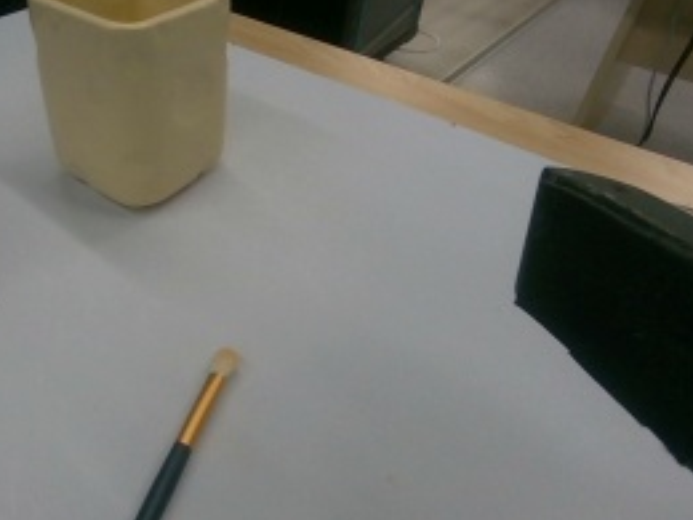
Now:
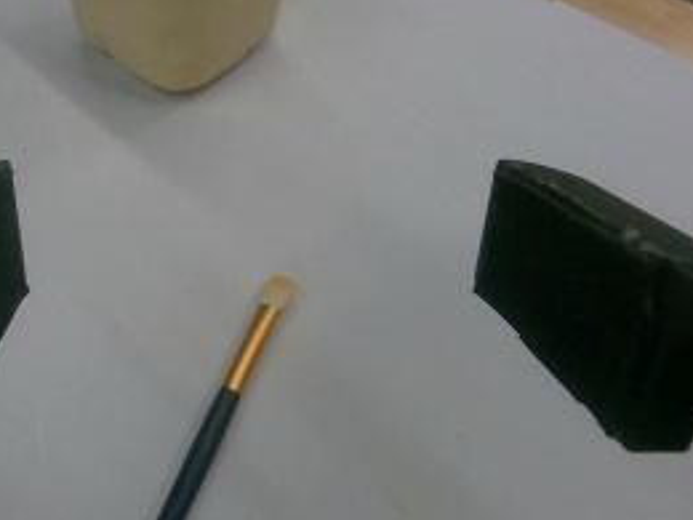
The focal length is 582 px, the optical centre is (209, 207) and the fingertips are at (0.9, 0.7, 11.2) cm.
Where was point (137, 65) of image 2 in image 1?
[105, 186]
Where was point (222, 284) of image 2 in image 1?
[176, 359]
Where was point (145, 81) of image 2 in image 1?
[113, 200]
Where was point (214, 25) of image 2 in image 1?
[167, 150]
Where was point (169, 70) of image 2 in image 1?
[131, 188]
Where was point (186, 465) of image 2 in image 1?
[142, 510]
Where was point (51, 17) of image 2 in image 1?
[36, 153]
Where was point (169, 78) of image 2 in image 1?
[132, 195]
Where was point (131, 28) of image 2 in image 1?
[100, 155]
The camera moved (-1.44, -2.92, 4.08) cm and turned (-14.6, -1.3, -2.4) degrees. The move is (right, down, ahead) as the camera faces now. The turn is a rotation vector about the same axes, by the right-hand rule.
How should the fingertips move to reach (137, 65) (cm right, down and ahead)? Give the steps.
In image 1: (105, 186)
Lens distortion: small
With the camera's turn undone = (105, 186) rotated by (14.6, 1.3, 2.4) degrees = (119, 29)
Disparity in y = 29 − 65 = -36 px
Pixels from centre = 29 − 207 = -178 px
Depth = (focal length × move down − pixels from centre × move ahead) ÷ disparity = (582 × (-2.92) − (-178) × 4.08) ÷ (-36) = (-1699.44 − (-726.24)) ÷ (-36) = -973.2 ÷ (-36) = 27.0 cm
Right of the camera = (x − centre x) × depth ÷ focal length = (137 − 209) × 27.0 ÷ 582 = -3.3 cm
Down from the camera = (y − centre y) × depth ÷ focal length = (65 − 207) × 27.0 ÷ 582 = -6.6 cm
Offset = (right, down, depth) − fingertips = (-3.3, -6.6, 27.0) − (0.9, 0.7, 11.2) = (-4.2, -7.3, 15.8) cm
Between the fingers? no
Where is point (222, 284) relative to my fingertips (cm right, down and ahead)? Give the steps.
In image 1: (176, 359)
Lens distortion: small
With the camera's turn undone = (176, 359) rotated by (14.6, 1.3, 2.4) degrees = (187, 206)
Disparity in y = 206 − 284 = -78 px
Pixels from centre = 206 − 207 = -1 px
Depth = (focal length × move down − pixels from centre × move ahead) ÷ disparity = (582 × (-2.92) − (-1) × 4.08) ÷ (-78) = (-1699.44 − (-4.08)) ÷ (-78) = -1695.36 ÷ (-78) = 21.7 cm
Right of the camera = (x − centre x) × depth ÷ focal length = (222 − 209) × 21.7 ÷ 582 = 0.5 cm
Down from the camera = (y − centre y) × depth ÷ focal length = (284 − 207) × 21.7 ÷ 582 = 2.9 cm
Offset = (right, down, depth) − fingertips = (0.5, 2.9, 21.7) − (0.9, 0.7, 11.2) = (-0.4, 2.2, 10.5) cm
Between the fingers? no
